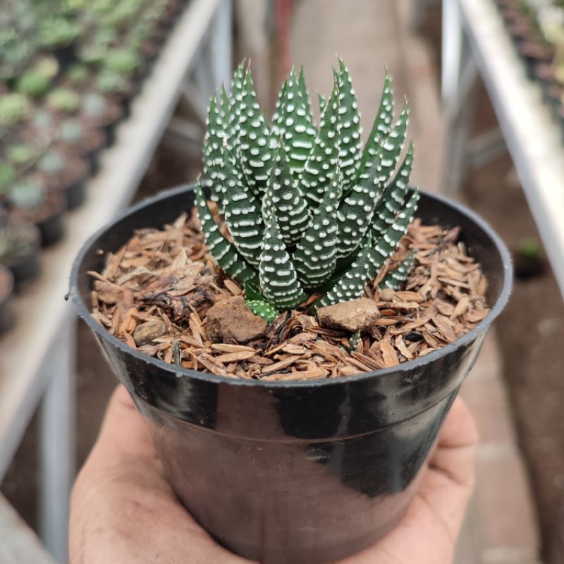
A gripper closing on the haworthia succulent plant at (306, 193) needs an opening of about 2.5 inches.
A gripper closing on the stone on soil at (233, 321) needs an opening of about 0.7 inches.
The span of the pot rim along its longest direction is 4.5 inches.
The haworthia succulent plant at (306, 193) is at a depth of 10.6 inches.
